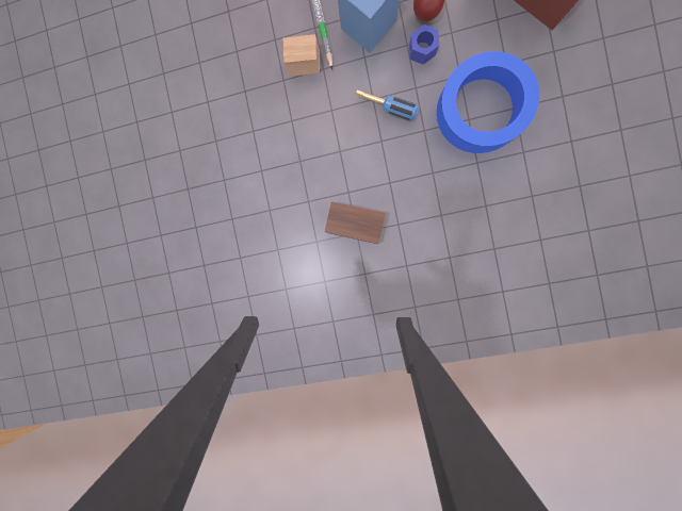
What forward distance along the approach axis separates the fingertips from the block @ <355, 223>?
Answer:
In the pointing direction, the distance still to close between the jaws and the block @ <355, 223> is 0.191 m.
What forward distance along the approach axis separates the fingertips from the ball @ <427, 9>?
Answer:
In the pointing direction, the distance still to close between the jaws and the ball @ <427, 9> is 0.300 m.
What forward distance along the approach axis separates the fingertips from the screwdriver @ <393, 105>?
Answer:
In the pointing direction, the distance still to close between the jaws and the screwdriver @ <393, 105> is 0.262 m.
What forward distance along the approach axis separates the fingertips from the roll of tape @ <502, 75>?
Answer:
In the pointing direction, the distance still to close between the jaws and the roll of tape @ <502, 75> is 0.271 m.
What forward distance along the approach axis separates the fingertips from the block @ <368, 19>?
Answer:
In the pointing direction, the distance still to close between the jaws and the block @ <368, 19> is 0.276 m.
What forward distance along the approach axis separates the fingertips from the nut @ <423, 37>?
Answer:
In the pointing direction, the distance still to close between the jaws and the nut @ <423, 37> is 0.309 m.
